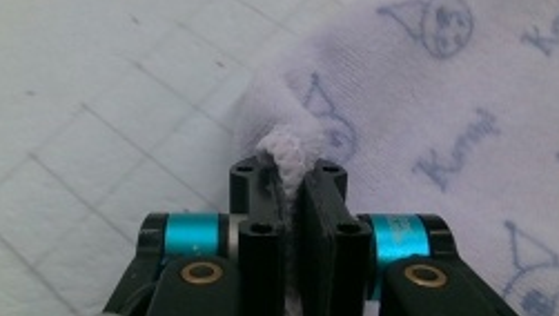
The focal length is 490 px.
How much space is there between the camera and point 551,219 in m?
0.108

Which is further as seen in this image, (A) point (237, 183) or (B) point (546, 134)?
(B) point (546, 134)

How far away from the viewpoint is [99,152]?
12.5 centimetres

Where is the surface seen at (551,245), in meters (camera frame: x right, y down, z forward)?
(0.056, 0.018, 0.104)

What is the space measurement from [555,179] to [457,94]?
30 millimetres

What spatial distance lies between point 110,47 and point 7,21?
0.115 ft

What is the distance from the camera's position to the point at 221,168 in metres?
0.126

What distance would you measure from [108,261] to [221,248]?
0.144 feet

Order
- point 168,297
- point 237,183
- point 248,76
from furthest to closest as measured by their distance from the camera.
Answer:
point 248,76 → point 237,183 → point 168,297

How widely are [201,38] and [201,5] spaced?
0.014m

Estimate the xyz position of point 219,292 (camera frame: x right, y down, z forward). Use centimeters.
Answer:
(-0.8, 1.8, 6.5)

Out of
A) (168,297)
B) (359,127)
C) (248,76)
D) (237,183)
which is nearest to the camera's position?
(168,297)

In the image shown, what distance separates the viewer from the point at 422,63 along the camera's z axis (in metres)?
0.129

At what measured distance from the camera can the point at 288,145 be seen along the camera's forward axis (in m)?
0.097

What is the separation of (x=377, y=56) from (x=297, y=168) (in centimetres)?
4.3

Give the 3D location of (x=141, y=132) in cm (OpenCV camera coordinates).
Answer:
(-3.8, -0.7, 12.9)

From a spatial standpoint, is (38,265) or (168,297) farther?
(38,265)

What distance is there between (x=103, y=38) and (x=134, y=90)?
0.073 feet

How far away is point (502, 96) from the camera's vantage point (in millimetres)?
129

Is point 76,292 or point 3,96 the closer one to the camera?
point 76,292

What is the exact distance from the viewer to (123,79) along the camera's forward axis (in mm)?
137

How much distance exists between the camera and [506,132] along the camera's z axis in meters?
0.123

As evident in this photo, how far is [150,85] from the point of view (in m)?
0.137
